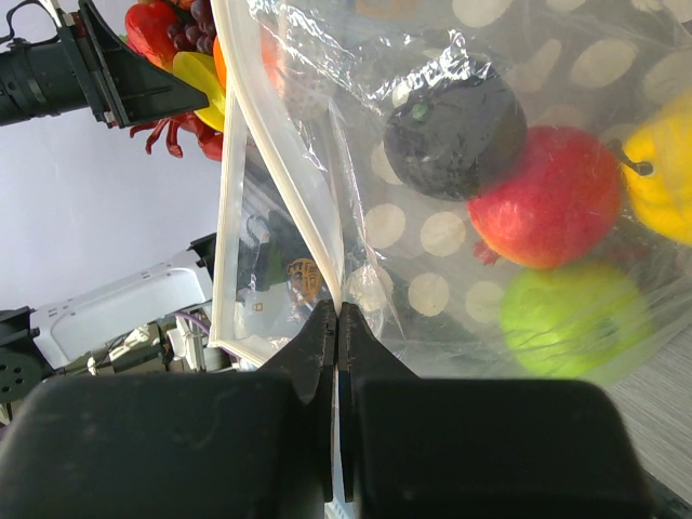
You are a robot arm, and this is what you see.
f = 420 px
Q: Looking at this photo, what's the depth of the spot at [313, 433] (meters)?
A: Somewhere near 0.050 m.
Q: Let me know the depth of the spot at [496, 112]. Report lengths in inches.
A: Estimated at 7.0 in.
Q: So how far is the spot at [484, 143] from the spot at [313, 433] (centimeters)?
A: 15.9 cm
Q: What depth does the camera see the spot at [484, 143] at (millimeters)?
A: Looks like 179 mm.
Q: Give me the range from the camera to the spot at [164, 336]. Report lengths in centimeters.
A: Close to 135.9 cm.
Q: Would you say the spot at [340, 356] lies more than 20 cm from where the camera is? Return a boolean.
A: false
